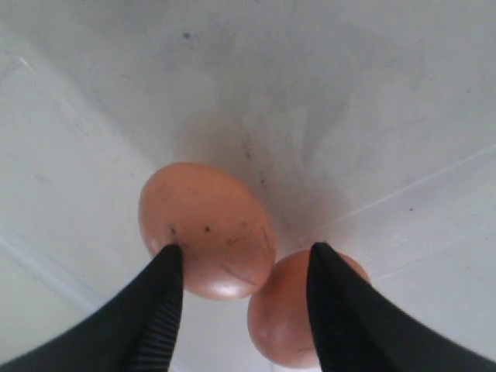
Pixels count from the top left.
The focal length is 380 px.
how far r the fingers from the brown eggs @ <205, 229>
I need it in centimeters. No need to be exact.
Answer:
2 centimeters
